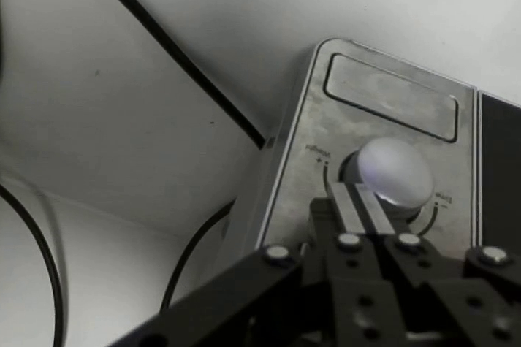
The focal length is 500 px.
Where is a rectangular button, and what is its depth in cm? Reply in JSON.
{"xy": [394, 94], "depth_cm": 21.7}
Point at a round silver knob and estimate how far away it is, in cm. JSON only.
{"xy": [395, 172], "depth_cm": 17.9}
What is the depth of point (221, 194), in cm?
39.8
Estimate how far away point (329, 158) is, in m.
0.190
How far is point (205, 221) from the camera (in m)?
0.438
